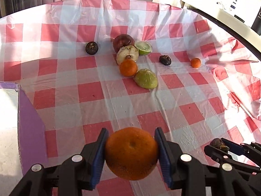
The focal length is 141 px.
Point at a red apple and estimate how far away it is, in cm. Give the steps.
Pixel: (123, 41)
Opposite edges: (112, 46), (132, 37)
Size in the image = sqrt((132 - 112)^2 + (46 - 37)^2) = 22 px
Physical size ≈ 6.3 cm
Distance from the camera = focal length * physical size / size in the image = 141 * 6.3 / 22 = 40.4 cm
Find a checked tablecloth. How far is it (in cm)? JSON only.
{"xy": [91, 93], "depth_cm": 31.5}
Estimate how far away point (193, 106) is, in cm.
34.5
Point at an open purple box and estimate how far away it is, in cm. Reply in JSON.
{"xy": [29, 121], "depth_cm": 15.8}
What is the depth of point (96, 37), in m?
0.40
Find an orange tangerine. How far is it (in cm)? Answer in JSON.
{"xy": [132, 154], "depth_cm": 8.7}
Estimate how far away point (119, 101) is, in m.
0.32
